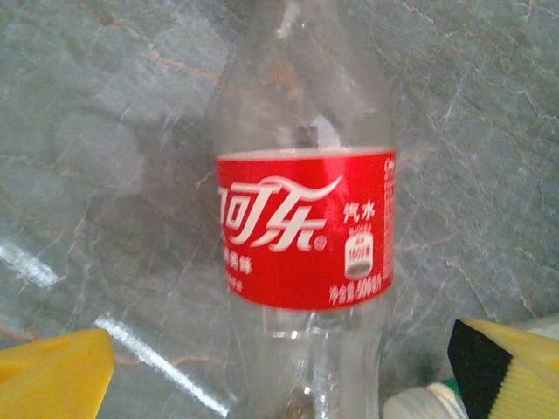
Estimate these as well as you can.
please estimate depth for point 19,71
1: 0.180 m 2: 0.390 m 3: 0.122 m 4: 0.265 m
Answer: 3
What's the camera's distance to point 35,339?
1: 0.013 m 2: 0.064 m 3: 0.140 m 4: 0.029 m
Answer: 3
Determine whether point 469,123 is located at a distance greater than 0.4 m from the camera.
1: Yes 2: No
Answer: 2
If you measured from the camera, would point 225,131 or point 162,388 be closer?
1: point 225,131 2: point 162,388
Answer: 1
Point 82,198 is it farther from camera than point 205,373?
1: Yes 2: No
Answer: 2
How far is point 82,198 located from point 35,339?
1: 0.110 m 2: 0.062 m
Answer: 2
